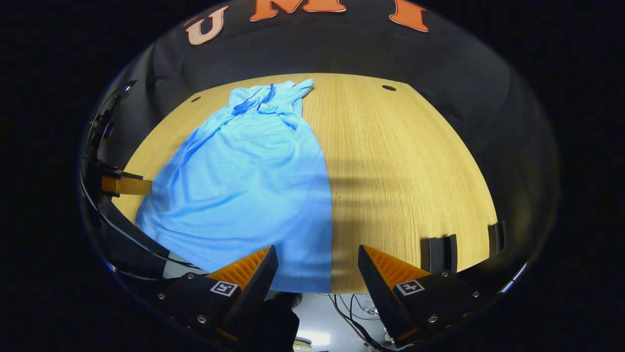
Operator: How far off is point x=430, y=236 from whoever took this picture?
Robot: Its depth is about 5.9 in.
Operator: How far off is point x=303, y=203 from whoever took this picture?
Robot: Its depth is about 7.3 in.
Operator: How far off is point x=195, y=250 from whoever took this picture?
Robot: Its depth is about 5.8 in.
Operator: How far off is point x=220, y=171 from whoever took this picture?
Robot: Its depth is about 8.8 in.
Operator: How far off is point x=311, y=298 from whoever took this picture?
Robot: Its depth is about 23.1 in.
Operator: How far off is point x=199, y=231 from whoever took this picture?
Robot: Its depth is about 6.4 in.
